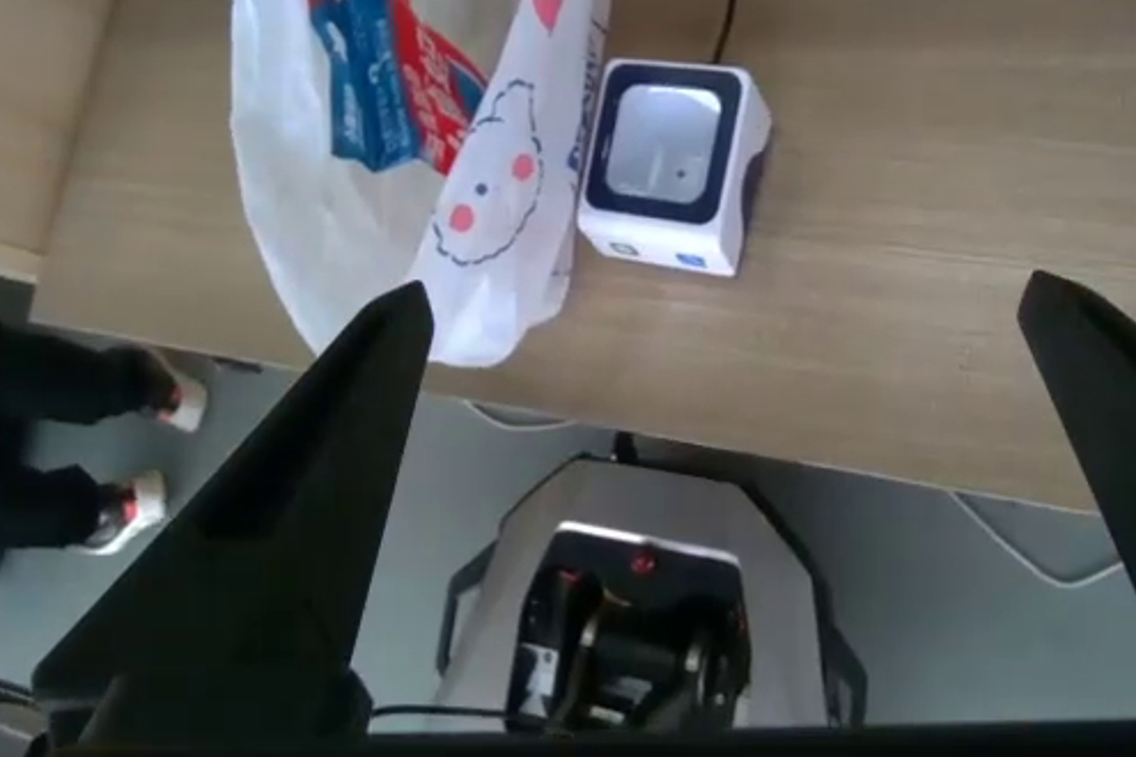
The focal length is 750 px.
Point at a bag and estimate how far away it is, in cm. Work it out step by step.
Pixel: (414, 44)
Opposite edges: (234, 145), (581, 149)
Span in the image = √((581 - 234)² + (149 - 145)²) = 347 px
True span ≈ 19.5 cm
Depth = focal length · true span / span in the image = 750 · 19.5 / 347 = 42.1 cm
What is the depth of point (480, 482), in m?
1.276
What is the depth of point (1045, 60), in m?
0.445
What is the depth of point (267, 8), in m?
0.408
